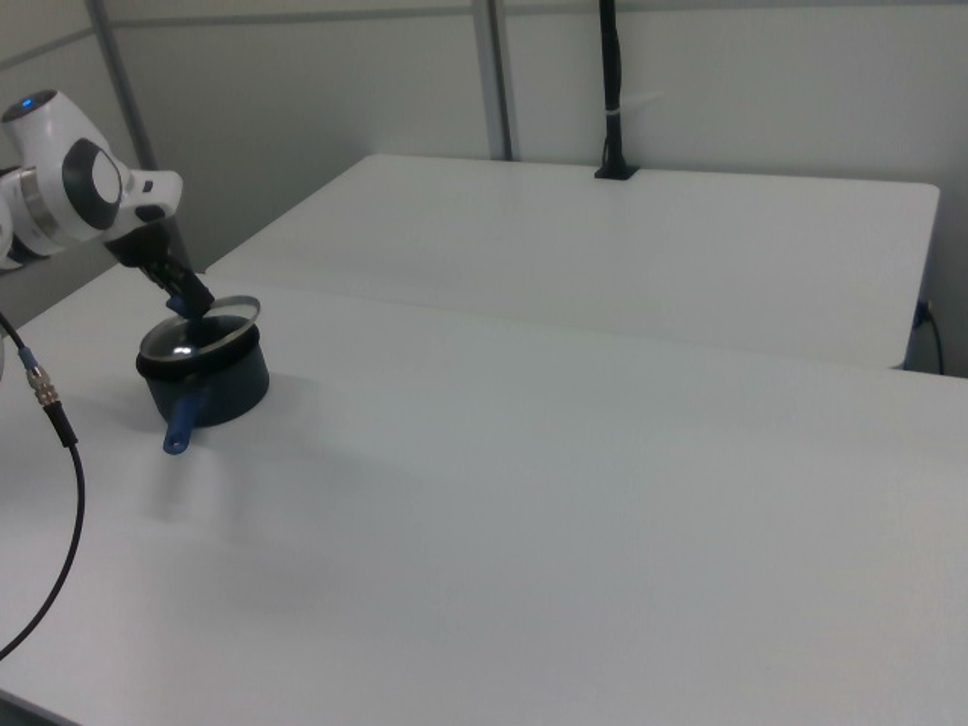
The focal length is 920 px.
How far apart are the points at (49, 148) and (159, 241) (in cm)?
19.9
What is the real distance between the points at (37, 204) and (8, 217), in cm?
20.0
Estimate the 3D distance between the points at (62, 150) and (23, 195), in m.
0.065
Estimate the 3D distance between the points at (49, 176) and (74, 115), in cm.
9.8
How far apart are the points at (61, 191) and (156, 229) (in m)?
0.191
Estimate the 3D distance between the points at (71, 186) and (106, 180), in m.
0.049
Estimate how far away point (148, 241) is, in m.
1.151
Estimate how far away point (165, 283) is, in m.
1.204
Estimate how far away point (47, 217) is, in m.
0.977
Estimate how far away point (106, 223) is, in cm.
101.4
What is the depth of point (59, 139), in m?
0.998
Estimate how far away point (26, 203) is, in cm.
97.3
